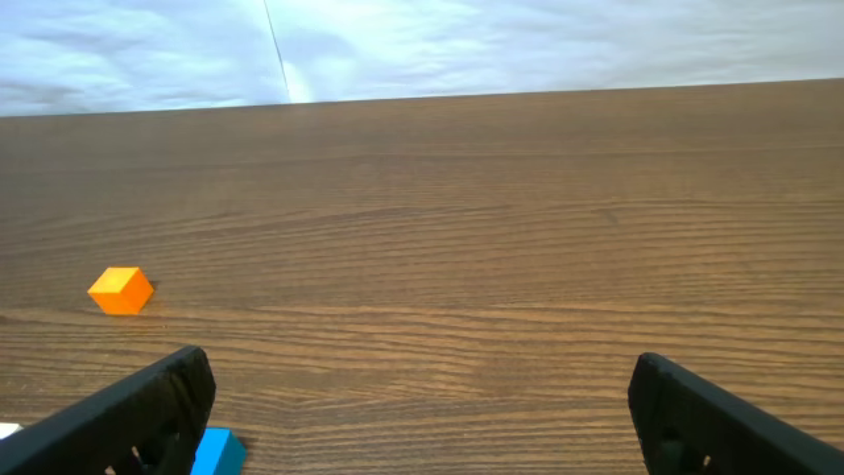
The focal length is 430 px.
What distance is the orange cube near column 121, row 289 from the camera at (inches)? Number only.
12.6
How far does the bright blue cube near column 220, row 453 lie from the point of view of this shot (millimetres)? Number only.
217
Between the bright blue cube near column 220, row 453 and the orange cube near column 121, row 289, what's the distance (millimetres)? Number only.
175
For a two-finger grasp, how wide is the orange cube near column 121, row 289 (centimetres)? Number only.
3.8
